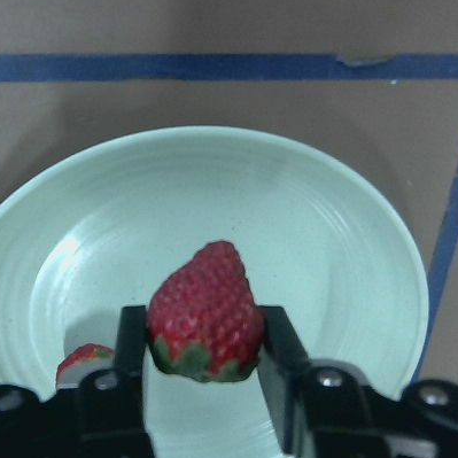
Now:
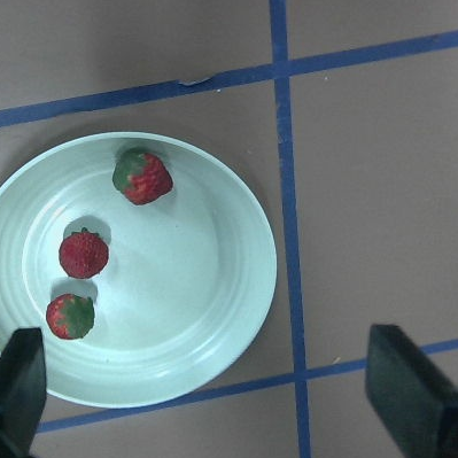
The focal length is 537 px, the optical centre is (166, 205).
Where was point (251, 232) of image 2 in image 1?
[387, 306]
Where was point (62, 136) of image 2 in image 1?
[130, 113]
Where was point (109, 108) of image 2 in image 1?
[216, 81]
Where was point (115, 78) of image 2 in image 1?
[237, 33]
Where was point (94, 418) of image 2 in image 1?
out of view
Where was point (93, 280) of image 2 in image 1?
hidden
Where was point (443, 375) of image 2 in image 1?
on the gripper
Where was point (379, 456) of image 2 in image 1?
out of view
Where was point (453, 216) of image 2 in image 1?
out of view
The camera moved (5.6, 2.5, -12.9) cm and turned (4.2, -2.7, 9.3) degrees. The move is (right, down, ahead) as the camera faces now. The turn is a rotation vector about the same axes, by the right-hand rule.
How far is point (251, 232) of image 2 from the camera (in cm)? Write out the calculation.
Match in image 1: (387, 306)
Lens distortion: small
Without the rotation = (387, 306) rotated by (-4.2, 2.7, -9.3) degrees = (438, 309)
Parallax in x = 438 - 251 = 187 px
Pixels from centre = 438 - 166 = 272 px
Depth = (focal length * move right - pixels from centre * move ahead) / parallax = (537 * 5.6 - 272 * (-12.9)) / 187 = (3007.2 - (-3508.8)) / 187 = 6516 / 187 = 34.8 cm
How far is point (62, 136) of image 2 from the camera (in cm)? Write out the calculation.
Match in image 1: (130, 113)
Lens distortion: small
Without the rotation = (130, 113) rotated by (-4.2, 2.7, -9.3) degrees = (144, 158)
Parallax in x = 144 - 62 = 82 px
Pixels from centre = 144 - 166 = -22 px
Depth = (focal length * move right - pixels from centre * move ahead) / parallax = (537 * 5.6 - (-22) * (-12.9)) / 82 = (3007.2 - 283.8) / 82 = 2723.4 / 82 = 33.2 cm
